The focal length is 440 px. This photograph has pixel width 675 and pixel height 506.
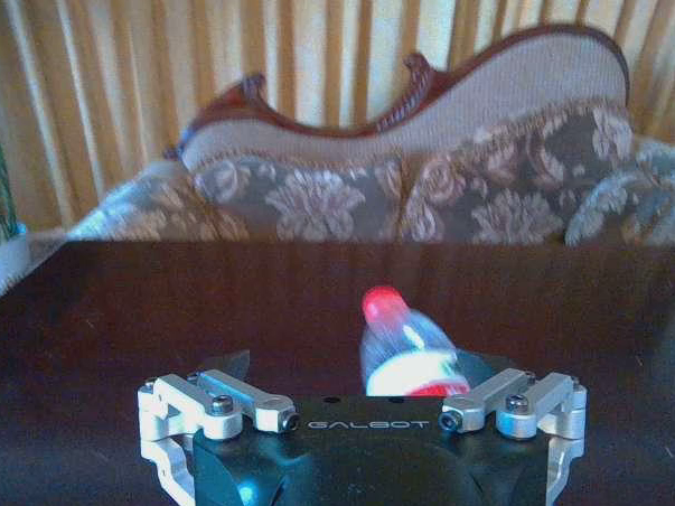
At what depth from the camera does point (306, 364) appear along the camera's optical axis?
0.34 metres

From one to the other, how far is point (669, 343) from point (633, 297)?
2.77 inches

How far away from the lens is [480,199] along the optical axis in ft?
4.66

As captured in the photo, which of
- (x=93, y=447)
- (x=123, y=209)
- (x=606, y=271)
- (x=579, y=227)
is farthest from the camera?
(x=579, y=227)

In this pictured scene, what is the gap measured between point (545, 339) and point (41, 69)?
2308 millimetres

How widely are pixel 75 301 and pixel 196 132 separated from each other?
1.29 meters

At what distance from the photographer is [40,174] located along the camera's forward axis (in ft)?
6.87

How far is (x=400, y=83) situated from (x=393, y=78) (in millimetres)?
43

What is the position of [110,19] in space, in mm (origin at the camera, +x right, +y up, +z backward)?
(-971, 998, -1865)

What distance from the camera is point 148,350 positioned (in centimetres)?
34.8

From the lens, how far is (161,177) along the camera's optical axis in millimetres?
1448

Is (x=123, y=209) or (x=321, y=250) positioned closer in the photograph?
(x=321, y=250)

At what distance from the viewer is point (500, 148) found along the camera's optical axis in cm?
141.7

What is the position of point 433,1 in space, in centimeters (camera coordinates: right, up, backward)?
(41.4, 108.1, -189.6)

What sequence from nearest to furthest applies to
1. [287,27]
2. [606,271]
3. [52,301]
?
[52,301], [606,271], [287,27]

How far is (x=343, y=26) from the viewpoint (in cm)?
193.8

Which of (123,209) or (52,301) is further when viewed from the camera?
(123,209)

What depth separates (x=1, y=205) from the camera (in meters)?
1.58

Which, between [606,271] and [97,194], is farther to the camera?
[97,194]

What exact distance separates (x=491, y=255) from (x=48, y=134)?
2.22m

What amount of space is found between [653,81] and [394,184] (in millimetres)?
1614

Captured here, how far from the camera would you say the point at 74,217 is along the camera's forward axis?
2200 millimetres

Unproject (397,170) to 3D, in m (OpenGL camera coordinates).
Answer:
(0.203, 0.277, -1.486)
